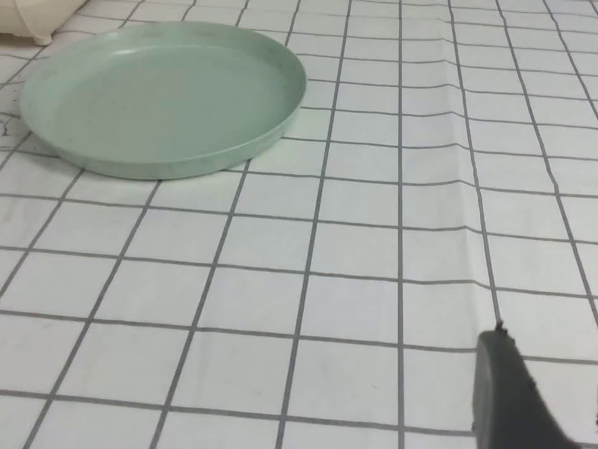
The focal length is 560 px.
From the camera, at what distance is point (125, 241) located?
0.969ft

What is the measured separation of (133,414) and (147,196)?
0.13 meters

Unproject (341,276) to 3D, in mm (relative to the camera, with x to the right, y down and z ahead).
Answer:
(20, 25, 270)

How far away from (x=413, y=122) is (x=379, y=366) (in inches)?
7.17

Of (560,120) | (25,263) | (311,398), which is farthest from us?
(560,120)

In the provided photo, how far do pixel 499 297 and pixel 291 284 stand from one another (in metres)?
0.10

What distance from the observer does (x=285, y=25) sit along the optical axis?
479 mm

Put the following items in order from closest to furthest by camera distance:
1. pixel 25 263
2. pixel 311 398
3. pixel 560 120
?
pixel 311 398 < pixel 25 263 < pixel 560 120

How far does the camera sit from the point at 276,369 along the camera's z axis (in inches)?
9.21

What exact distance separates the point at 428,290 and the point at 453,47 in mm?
245

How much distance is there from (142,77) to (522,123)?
264mm

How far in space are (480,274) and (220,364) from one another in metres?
0.13

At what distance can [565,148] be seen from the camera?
1.088 ft

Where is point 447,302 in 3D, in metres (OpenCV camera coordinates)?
(0.068, 0.036, 0.255)

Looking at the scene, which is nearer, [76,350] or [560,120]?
[76,350]

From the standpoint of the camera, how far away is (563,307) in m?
0.25

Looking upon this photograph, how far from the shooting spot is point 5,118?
0.39 m

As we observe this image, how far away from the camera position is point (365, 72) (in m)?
0.42

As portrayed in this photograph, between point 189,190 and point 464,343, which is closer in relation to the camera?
point 464,343

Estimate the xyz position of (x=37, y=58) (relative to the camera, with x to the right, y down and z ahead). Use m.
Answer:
(-0.201, -0.127, 0.455)

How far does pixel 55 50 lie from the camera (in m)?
0.47

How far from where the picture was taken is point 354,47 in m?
0.44

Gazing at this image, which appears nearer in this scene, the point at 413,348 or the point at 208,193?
the point at 413,348
